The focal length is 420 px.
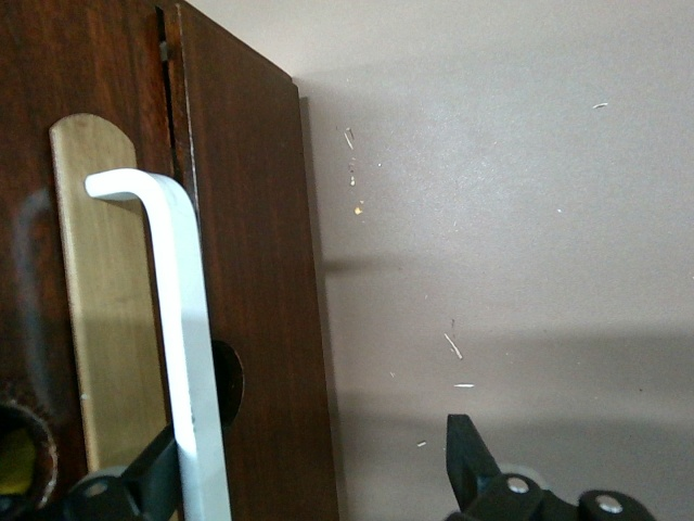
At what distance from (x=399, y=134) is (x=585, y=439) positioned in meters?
0.200

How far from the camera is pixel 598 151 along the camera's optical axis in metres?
0.213

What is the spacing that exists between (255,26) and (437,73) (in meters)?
0.132

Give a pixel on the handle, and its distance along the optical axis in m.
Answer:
[175,315], 0.126 m

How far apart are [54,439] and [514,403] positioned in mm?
216

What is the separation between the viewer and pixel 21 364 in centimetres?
11.7

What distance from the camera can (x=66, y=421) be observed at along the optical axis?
0.126 metres

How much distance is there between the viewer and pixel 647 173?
0.675ft

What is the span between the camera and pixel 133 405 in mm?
143

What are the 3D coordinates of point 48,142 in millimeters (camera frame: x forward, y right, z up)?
(129, -93, 38)

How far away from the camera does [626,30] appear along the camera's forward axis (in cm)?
20.5

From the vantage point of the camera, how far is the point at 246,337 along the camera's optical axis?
0.644 ft

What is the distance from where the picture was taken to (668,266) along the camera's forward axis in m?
0.206

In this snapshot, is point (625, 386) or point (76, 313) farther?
point (625, 386)

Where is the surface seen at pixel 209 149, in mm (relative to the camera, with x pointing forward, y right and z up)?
(183, -61, 51)

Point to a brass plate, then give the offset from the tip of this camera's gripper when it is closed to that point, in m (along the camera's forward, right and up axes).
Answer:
(104,304), offset (-0.027, -0.070, 0.049)

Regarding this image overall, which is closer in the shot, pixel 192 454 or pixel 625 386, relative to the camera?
pixel 192 454

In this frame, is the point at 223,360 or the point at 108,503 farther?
the point at 223,360

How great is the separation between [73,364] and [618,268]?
0.241 m
